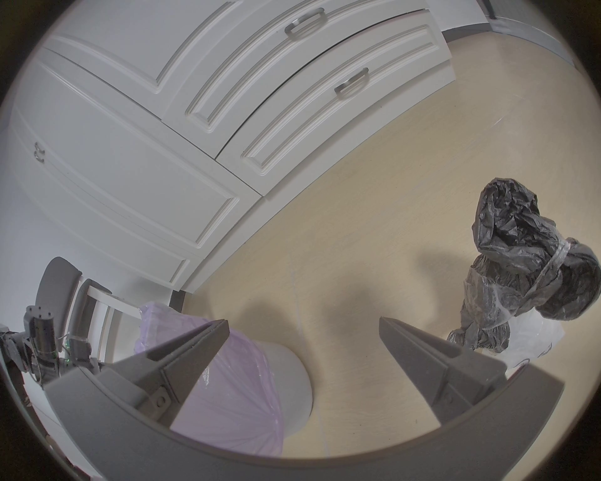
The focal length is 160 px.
Between the spot at column 230, row 306 and the spot at column 323, row 115, the one that comes first in depth is the spot at column 323, row 115.
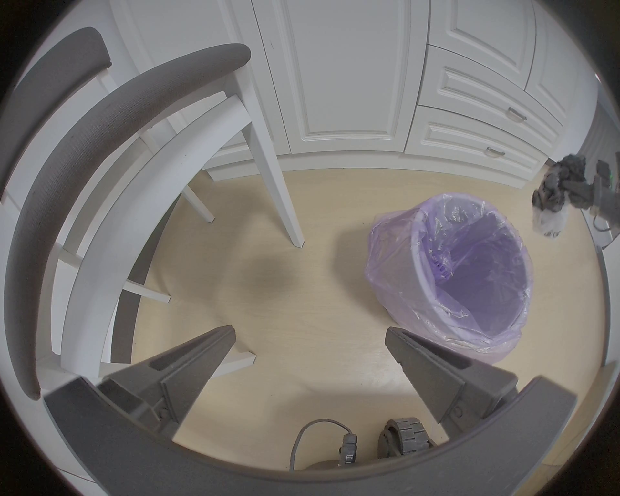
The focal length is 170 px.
Between the spot at column 307, row 289 and the spot at column 195, row 359, the one that comes first in depth is the spot at column 195, row 359.
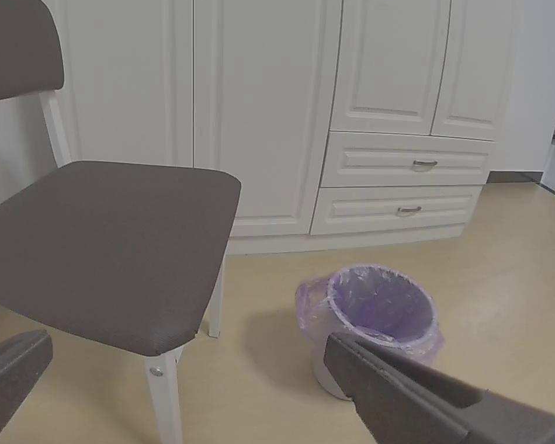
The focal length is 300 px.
Between the spot at column 65, row 157 and the spot at column 23, row 283, the one that comes first in depth is the spot at column 23, row 283.
